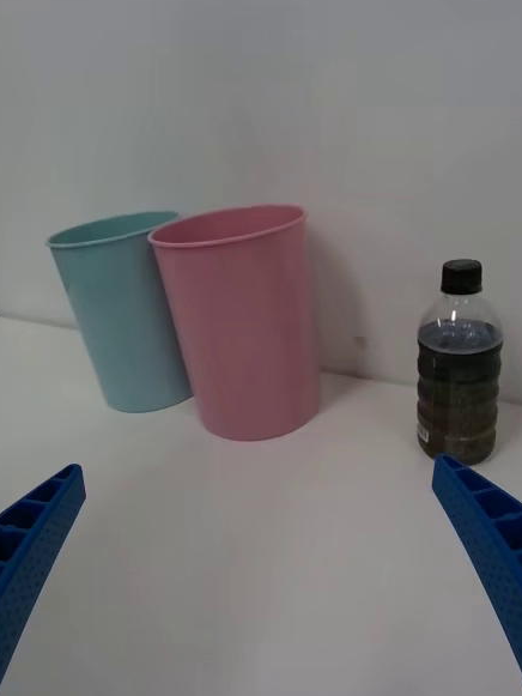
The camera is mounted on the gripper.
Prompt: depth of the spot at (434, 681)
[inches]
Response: About 11.0 in.

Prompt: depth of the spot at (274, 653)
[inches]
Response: About 12.1 in.

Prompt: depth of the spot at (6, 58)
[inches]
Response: About 26.2 in.

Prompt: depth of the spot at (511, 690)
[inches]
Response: About 10.6 in.

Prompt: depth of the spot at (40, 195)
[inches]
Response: About 30.1 in.

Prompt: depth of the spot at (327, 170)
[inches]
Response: About 20.0 in.

